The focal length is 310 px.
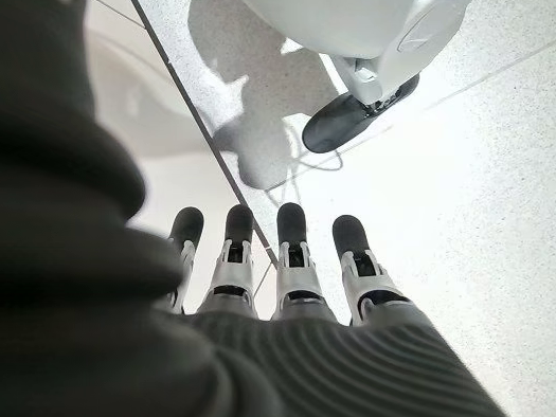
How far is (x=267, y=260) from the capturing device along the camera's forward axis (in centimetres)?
51.6

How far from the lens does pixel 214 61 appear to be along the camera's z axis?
1.782 feet

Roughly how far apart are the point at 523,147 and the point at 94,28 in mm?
587

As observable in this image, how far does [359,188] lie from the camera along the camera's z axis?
0.546 m

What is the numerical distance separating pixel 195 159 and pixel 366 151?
0.904ft

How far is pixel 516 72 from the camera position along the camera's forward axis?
48.1 cm

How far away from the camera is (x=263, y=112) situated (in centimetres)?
54.6

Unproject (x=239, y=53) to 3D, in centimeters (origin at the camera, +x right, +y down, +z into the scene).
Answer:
(-6.5, -25.8, 53.6)

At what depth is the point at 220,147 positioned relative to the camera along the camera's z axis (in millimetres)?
565

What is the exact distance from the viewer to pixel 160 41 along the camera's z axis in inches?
21.64

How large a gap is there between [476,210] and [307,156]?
0.881 feet

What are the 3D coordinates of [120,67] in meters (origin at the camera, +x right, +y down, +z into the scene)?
(-0.188, -0.169, 0.366)

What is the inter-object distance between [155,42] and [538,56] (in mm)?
566

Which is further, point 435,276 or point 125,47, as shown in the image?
point 435,276

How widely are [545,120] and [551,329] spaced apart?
316mm

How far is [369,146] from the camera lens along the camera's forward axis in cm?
53.3

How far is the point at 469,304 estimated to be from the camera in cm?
54.1

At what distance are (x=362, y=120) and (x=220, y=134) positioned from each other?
23.6 centimetres

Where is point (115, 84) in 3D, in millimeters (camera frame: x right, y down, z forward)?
(-182, -141, 344)
